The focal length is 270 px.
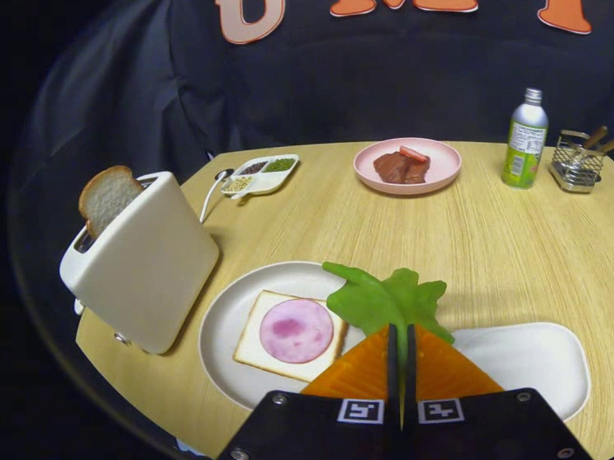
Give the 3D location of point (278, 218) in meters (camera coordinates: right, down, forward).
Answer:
(-0.052, -0.022, 0.475)

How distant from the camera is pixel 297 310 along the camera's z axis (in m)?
0.273

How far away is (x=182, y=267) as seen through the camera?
33.8 cm

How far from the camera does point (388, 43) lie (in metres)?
0.521

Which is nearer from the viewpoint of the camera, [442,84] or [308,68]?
[442,84]

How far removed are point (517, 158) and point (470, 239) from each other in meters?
0.198

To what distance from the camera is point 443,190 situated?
41.8 centimetres

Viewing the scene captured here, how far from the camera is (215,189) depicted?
0.641 meters

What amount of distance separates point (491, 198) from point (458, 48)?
1.537 ft

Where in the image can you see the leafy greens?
[387, 300]

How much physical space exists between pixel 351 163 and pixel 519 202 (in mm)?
364

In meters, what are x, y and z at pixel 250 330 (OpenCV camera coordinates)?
(-0.068, 0.120, 0.269)

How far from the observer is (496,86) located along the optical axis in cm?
46.3

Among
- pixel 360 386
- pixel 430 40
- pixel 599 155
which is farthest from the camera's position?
pixel 430 40

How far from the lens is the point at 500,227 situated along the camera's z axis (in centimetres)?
31.2

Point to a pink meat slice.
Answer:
(295, 329)

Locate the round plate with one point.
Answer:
(222,323)

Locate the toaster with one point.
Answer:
(144, 273)

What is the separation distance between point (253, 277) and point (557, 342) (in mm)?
347

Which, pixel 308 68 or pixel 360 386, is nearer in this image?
pixel 360 386

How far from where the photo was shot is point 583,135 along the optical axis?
27.5 cm
